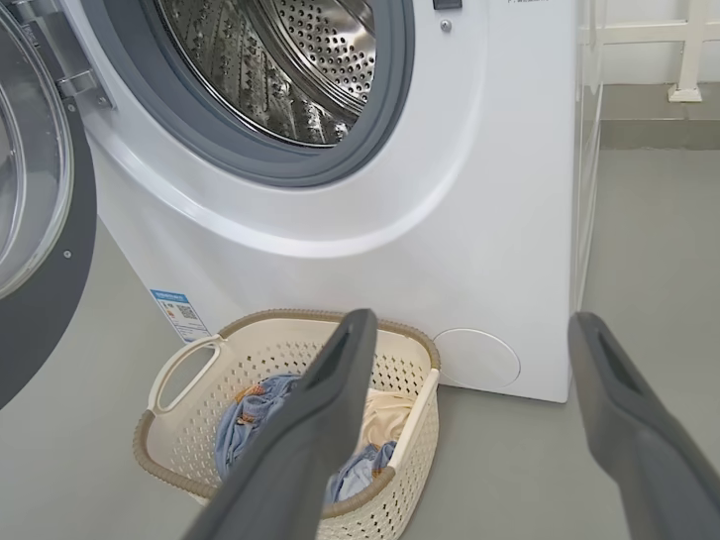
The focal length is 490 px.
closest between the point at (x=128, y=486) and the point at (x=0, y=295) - The point at (x=0, y=295).
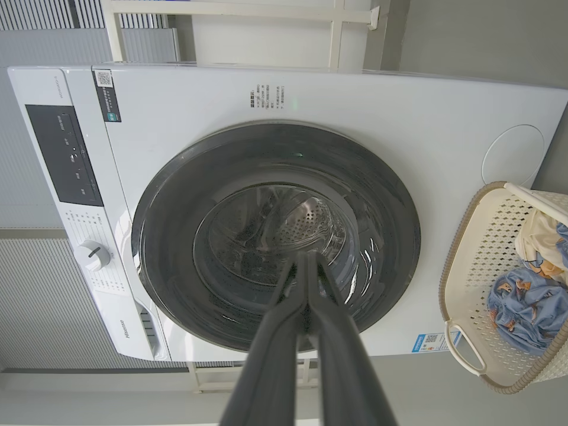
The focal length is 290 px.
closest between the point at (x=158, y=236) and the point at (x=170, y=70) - The point at (x=170, y=70).
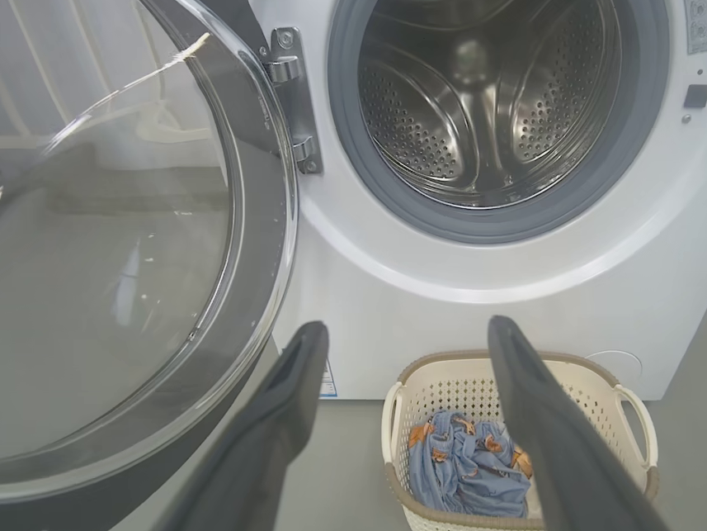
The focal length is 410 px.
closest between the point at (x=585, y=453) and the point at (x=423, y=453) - The point at (x=585, y=453).
